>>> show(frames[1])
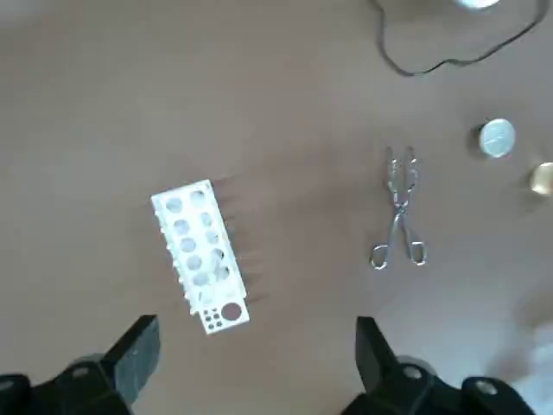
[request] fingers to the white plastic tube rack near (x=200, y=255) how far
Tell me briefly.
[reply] My estimate: 35.4 cm.
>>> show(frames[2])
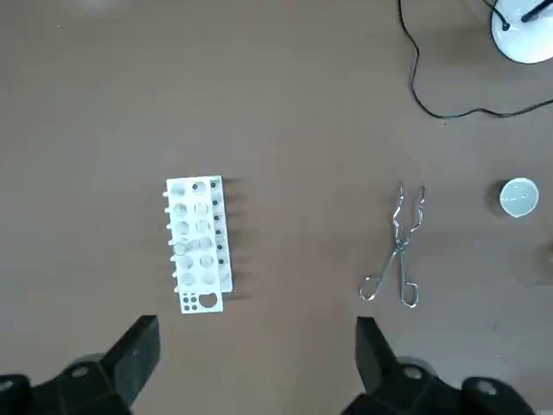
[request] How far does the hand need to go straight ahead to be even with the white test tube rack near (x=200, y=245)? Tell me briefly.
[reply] About 37.7 cm, forward only.
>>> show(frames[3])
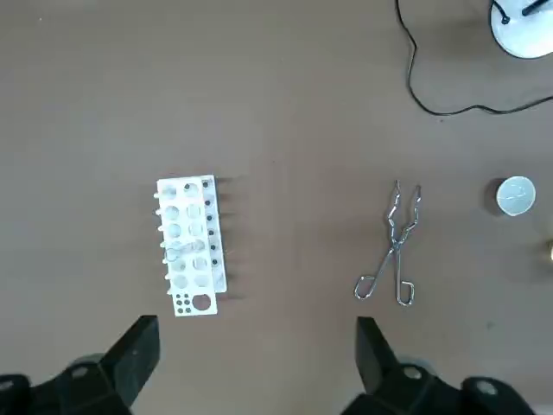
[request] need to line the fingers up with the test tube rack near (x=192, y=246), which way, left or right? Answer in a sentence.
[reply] I'm going with left.
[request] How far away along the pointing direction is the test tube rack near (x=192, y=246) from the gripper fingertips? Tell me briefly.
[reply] Estimated 36.7 cm.
